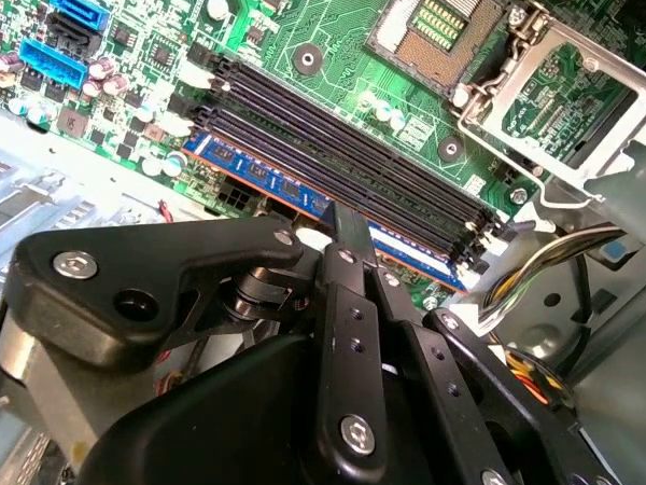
1. does the spot at x=407, y=222 sit further than 100 millimetres away from the lens
yes
2. Next: the ram near x=294, y=191 or the spot at x=445, y=234, which is closer to the camera?
the ram near x=294, y=191
3. Along the viewing direction, how far away is the empty processor socket near x=444, y=27? In mm, please.
171 millimetres
4. If I'm looking through this camera, how far away is the spot at x=418, y=446? In mm, please.
76 millimetres
5. For the spot at x=36, y=75 and the spot at x=487, y=191, whose distance to the camera is larger?
the spot at x=487, y=191
